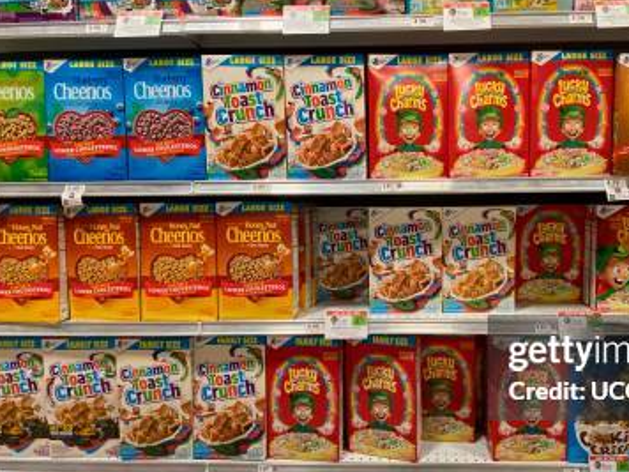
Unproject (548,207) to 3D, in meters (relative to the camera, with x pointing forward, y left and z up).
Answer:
(1.64, -0.77, 0.09)

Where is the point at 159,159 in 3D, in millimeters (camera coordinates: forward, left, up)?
(1781, 482, 244)

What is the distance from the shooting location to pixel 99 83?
1808 millimetres

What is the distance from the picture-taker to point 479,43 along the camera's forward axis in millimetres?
1891

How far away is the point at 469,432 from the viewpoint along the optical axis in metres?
1.75

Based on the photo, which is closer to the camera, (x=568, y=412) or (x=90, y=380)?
(x=568, y=412)

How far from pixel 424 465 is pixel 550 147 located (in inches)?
42.4

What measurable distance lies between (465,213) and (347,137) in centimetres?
44

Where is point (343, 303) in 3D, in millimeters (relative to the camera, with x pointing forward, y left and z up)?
(1890, -112, -239)

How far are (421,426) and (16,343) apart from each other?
139 cm

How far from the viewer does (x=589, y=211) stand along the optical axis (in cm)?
161

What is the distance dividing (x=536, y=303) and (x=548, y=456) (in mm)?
493

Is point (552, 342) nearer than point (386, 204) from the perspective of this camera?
Yes

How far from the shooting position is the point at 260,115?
1.71 meters

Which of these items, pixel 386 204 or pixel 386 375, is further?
pixel 386 204

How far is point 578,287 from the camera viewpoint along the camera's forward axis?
168 centimetres

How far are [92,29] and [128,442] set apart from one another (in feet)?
4.38

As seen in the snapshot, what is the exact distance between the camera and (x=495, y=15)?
152 centimetres

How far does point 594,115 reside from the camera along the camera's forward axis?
1514mm

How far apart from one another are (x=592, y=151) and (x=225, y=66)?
1179 mm

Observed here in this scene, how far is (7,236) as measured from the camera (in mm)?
1903
